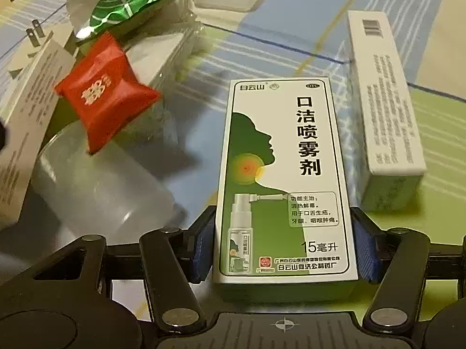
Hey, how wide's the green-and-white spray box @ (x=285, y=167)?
about 4.8 centimetres
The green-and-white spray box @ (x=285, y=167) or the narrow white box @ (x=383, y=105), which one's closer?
the green-and-white spray box
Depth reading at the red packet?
about 16.3 centimetres
